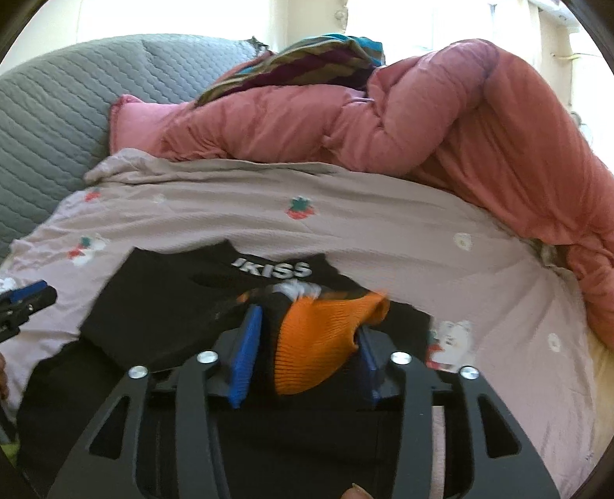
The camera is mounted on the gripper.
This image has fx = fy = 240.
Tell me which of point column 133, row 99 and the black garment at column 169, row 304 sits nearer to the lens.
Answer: black garment at column 169, row 304
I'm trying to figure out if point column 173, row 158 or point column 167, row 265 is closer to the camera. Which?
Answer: point column 167, row 265
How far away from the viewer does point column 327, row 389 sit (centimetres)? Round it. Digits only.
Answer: 18
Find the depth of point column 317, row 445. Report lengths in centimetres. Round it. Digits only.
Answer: 14
